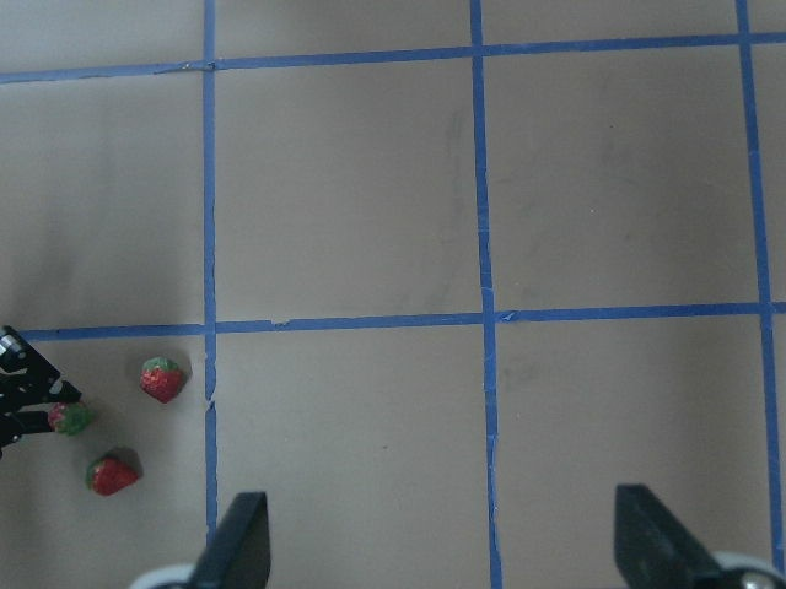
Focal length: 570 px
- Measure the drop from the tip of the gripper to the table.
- 0.33m
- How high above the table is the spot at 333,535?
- 0.00m
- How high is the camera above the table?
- 0.49m
